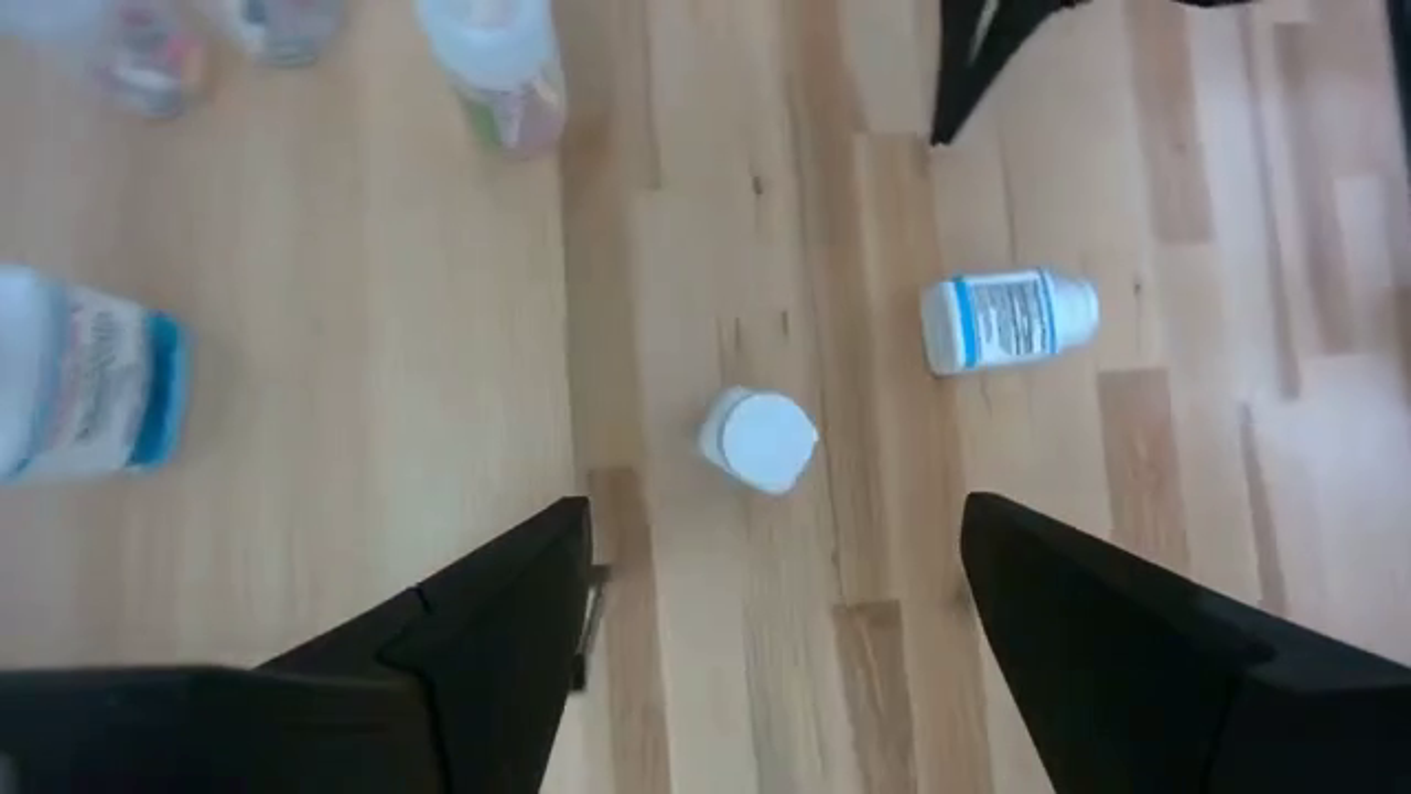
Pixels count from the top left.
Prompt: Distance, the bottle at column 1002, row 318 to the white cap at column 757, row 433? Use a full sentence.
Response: Between the bottle at column 1002, row 318 and the white cap at column 757, row 433, the distance is 15.7cm.

